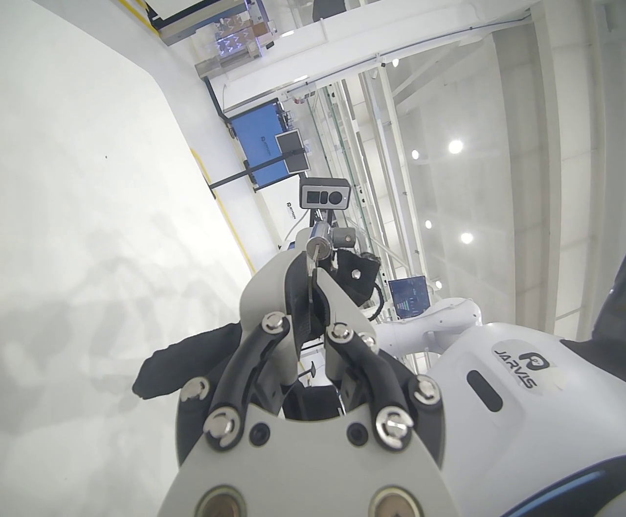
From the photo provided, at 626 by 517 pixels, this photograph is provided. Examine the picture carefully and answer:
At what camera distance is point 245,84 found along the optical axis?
3.751 meters

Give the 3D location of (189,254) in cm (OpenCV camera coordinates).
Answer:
(-23.2, -2.9, 44.2)

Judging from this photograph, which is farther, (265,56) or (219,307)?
(265,56)

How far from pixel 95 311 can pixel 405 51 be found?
209.18 inches

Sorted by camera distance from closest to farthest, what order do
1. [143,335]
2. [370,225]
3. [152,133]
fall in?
1. [143,335]
2. [152,133]
3. [370,225]

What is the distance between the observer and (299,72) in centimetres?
370.0

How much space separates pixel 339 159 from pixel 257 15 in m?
3.165

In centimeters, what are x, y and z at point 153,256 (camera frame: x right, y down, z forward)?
(-23.7, -2.1, 34.5)

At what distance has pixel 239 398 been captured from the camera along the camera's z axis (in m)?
0.067

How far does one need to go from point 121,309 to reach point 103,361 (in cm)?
6.1

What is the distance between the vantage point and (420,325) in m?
0.556

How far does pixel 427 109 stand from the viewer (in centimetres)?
456.0

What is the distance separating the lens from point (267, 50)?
359.6 centimetres

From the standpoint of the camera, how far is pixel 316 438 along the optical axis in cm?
5.8

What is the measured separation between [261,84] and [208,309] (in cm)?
461.5

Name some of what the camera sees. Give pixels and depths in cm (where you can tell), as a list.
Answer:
- cylinder (321,242): 16.5 cm
- key (314,263)

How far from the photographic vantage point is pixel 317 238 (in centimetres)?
16.6

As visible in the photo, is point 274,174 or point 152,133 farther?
point 274,174
